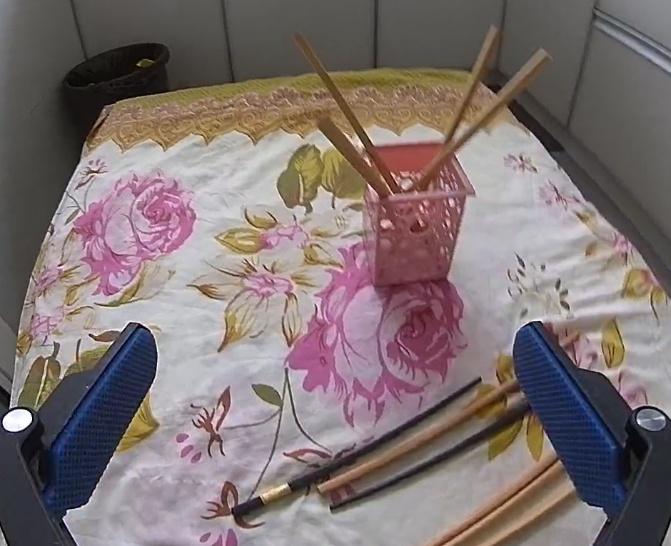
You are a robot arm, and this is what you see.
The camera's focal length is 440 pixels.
The camera is separated from the surface at (412, 163) by 0.36 m.
Measured from the camera, the surface at (235, 110) is 0.57 m away.
Relative to the camera, the surface at (440, 339) sits at a depth of 0.34 m.
From the surface at (609, 36) to the surface at (235, 110) it is 0.79 m.
distance from the surface at (341, 184) to the surface at (412, 163) is roughly 0.13 m
The camera's distance to the surface at (654, 225) comes out to 0.75 m.
The vector from the surface at (415, 541) to the surface at (654, 225) has a length of 0.84 m.
